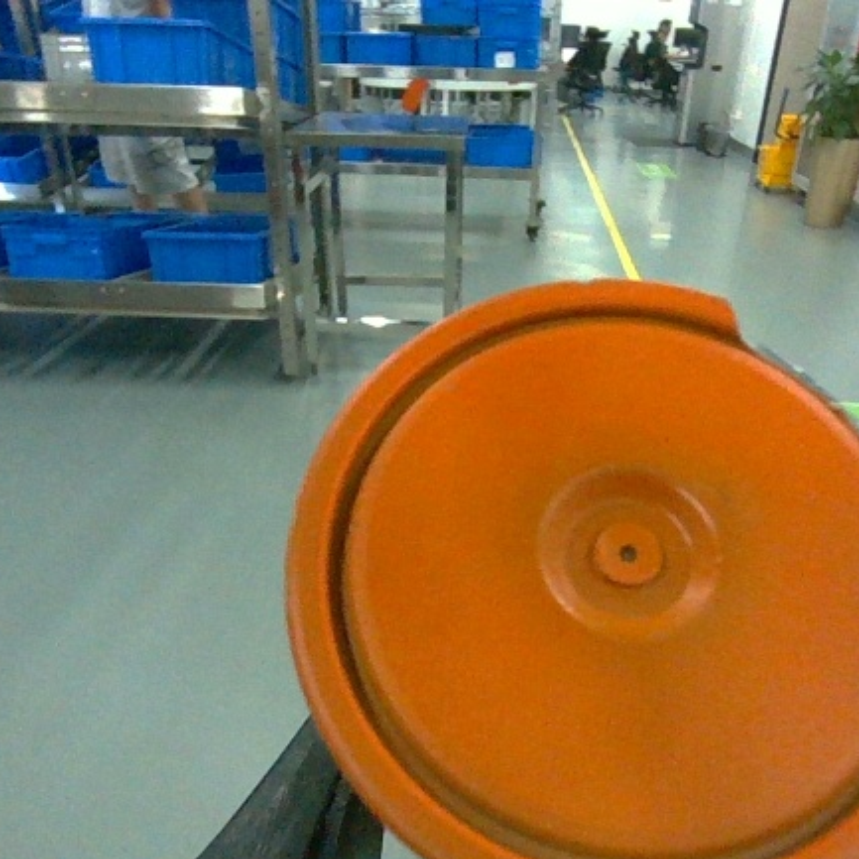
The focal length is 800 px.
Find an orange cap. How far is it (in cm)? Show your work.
Location: (637, 653)
Edges: (385, 821), (854, 430)
Span in pixels = sqrt((854 - 385)^2 + (821 - 430)^2) = 611 px
Physical span ≈ 5.1 cm
Depth = focal length * physical span / span in pixels = 800 * 5.1 / 611 = 6.7 cm
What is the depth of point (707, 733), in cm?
6.7
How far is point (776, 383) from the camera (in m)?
0.066
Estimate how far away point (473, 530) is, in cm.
6.7
